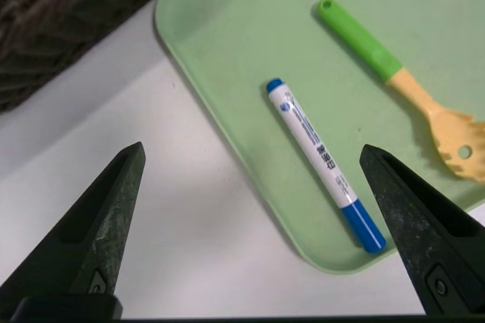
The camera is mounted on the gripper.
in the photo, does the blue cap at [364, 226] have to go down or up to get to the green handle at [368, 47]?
up
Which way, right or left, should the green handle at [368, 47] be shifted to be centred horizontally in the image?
left
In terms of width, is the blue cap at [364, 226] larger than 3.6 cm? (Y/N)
N
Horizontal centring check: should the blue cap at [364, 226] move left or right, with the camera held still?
left
